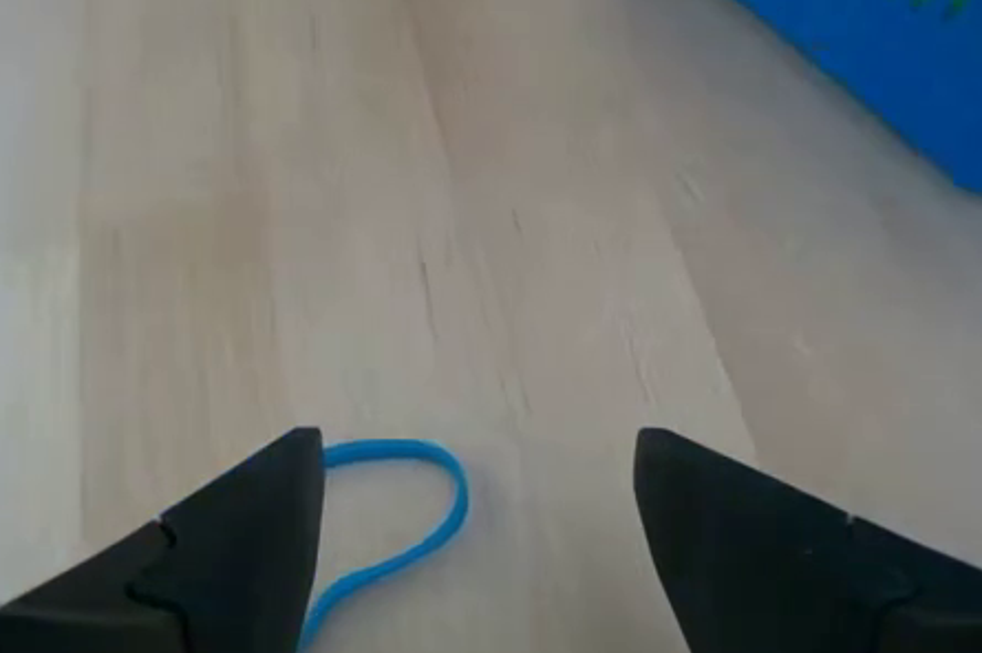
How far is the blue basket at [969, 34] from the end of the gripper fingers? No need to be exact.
roughly 12 cm
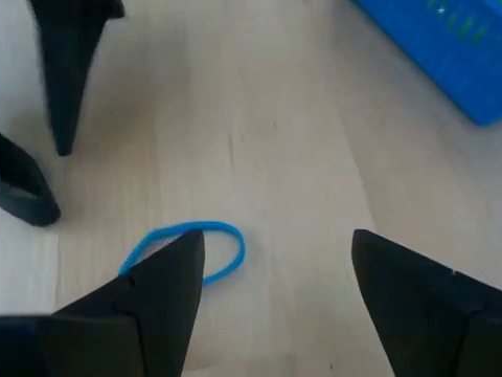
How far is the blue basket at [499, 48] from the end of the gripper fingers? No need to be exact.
roughly 12 cm
